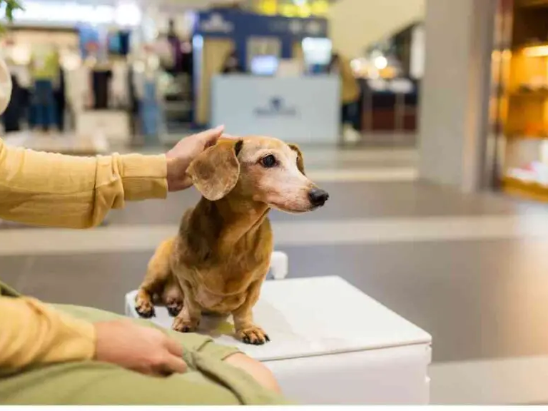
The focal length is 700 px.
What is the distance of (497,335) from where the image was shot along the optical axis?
2356 mm

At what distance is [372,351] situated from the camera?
1.37m

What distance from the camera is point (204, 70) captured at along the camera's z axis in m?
11.5

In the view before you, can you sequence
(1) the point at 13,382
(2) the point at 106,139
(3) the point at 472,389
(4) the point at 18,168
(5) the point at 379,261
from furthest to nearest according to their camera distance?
1. (2) the point at 106,139
2. (5) the point at 379,261
3. (3) the point at 472,389
4. (4) the point at 18,168
5. (1) the point at 13,382

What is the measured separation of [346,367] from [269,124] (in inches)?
355

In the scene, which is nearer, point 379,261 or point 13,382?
point 13,382

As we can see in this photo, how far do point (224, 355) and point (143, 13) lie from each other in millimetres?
11440

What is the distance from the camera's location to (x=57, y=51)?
10.7 meters

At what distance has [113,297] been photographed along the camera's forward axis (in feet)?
8.30

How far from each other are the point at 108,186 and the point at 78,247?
2.50 meters

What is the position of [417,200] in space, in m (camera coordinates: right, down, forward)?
(1.06, -0.03, 5.20)

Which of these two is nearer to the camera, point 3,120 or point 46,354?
point 46,354

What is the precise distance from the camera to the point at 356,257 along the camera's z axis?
3.43m

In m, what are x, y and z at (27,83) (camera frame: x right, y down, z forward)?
(-2.73, -1.35, 7.78)

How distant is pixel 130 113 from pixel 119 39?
93.0 inches

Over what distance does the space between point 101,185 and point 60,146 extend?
3.33 feet

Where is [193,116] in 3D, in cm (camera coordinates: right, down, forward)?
(-131, -145, 1144)

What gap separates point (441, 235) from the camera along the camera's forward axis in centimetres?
395

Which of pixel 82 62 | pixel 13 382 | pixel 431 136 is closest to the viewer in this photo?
pixel 13 382

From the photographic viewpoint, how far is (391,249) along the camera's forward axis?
3605 mm

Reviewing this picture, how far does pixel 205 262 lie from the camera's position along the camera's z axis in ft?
4.43

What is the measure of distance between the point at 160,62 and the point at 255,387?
11454mm

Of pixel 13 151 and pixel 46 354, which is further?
pixel 13 151
